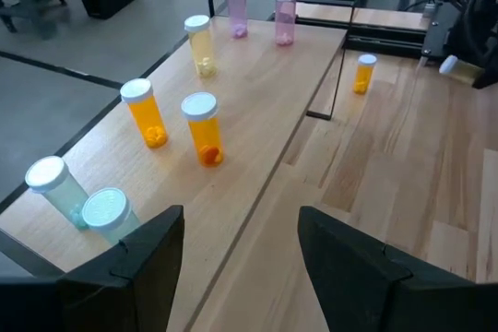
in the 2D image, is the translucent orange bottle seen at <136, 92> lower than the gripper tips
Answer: No.
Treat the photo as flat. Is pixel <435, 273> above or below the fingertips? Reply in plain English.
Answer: Pixel <435, 273> appears below the fingertips in the photo.
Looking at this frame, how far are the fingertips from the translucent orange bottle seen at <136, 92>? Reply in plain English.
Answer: The Euclidean distance from the gripper fingertips to the translucent orange bottle seen at <136, 92> is 0.172 m.
